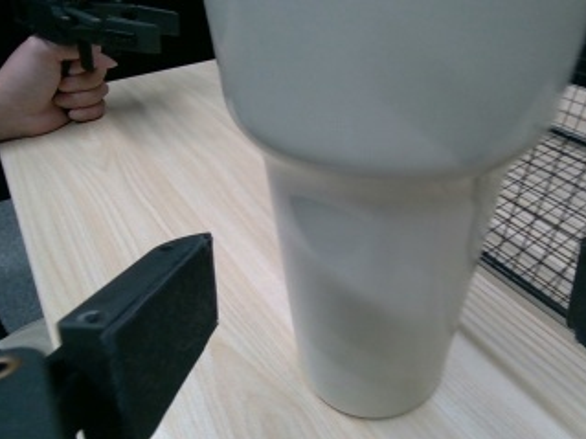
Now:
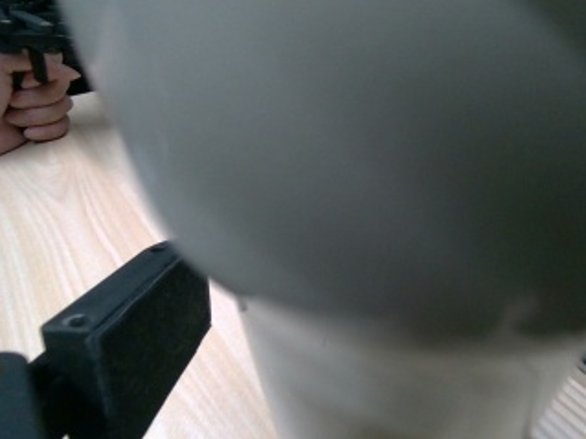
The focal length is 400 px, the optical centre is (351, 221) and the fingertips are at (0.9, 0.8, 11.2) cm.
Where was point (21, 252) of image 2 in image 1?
[78, 210]
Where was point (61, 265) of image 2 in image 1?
[112, 219]
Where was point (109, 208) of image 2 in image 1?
[145, 176]
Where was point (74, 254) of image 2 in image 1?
[121, 212]
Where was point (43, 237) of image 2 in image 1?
[94, 199]
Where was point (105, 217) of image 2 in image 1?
[143, 183]
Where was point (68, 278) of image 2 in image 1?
[119, 229]
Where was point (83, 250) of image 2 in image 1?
[128, 209]
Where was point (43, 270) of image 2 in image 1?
[97, 223]
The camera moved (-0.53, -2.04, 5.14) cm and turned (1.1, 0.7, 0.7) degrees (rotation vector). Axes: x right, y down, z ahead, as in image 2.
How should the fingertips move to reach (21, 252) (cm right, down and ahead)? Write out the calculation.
In image 1: (78, 210)
Lens distortion: small
Without the rotation = (78, 210) rotated by (-1.1, -0.7, -0.7) degrees = (71, 221)
Disparity in x = 71 - 21 = 50 px
Pixels from centre = 71 - 351 = -280 px
Depth = (focal length · move right - pixels from centre · move ahead) / disparity = (400 · (-0.53) - (-280) · 5.14) / 50 = (-212 - (-1439.2)) / 50 = 1227.2 / 50 = 24.5 cm
Right of the camera ≈ -20.4 cm
Down from the camera ≈ 1.9 cm
From the fingertips = (right, down, depth) - fingertips = (-20.4, 1.9, 24.5) - (0.9, 0.8, 11.2) = (-21.3, 1.1, 13.3) cm
Is that point where the fingertips would close? no
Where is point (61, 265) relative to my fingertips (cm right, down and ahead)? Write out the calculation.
In image 1: (112, 219)
Lens distortion: small
Without the rotation = (112, 219) rotated by (-1.1, -0.7, -0.7) degrees = (105, 230)
Disparity in x = 105 - 61 = 44 px
Pixels from centre = 105 - 351 = -246 px
Depth = (focal length · move right - pixels from centre · move ahead) / disparity = (400 · (-0.53) - (-246) · 5.14) / 44 = (-212 - (-1264.44)) / 44 = 1052.44 / 44 = 23.9 cm
Right of the camera ≈ -17.5 cm
Down from the camera ≈ 2.7 cm
From the fingertips = (right, down, depth) - fingertips = (-17.5, 2.7, 23.9) - (0.9, 0.8, 11.2) = (-18.4, 1.9, 12.7) cm
Is that point where the fingertips would close? no
